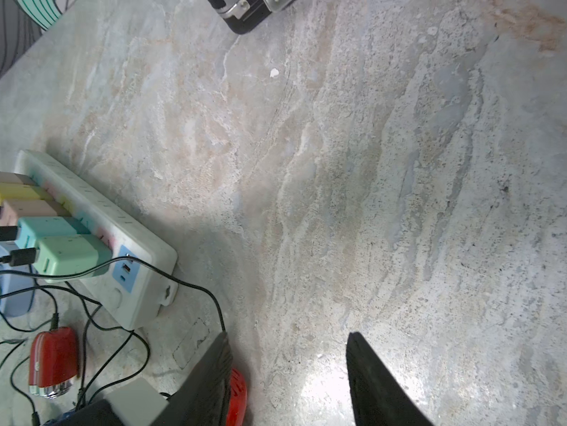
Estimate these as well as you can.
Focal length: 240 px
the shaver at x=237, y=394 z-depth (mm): 195
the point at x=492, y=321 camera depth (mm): 146
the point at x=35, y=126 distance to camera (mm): 382
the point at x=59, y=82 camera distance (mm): 361
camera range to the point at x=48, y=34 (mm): 384
